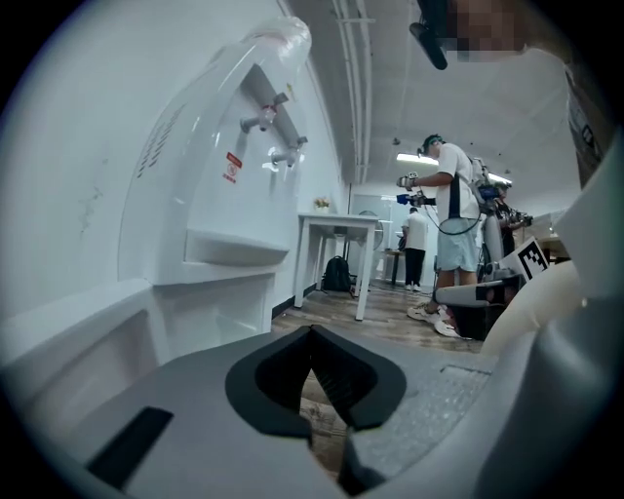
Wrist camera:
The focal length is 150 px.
Query: Depth reading at the white table at (335, 229)? Use feet. Digits only.
Result: 4.0
Query: What is the depth value of pixel (356, 190)? Use feet. Digits only.
Result: 13.4
Query: Tell me how much more distant pixel (394, 156) is than pixel (287, 139). Use feet. Digits only.
Result: 9.4
Query: Give me the direct distance from pixel (417, 257) to the white table at (335, 229). Use feet. Digits only.
Result: 6.8
Query: Pixel (417, 257) is it farther from camera than pixel (323, 204)? True or false?
Result: true
Query: camera to pixel (266, 230) distance pls
Use feet. Digits only.
Result: 1.0
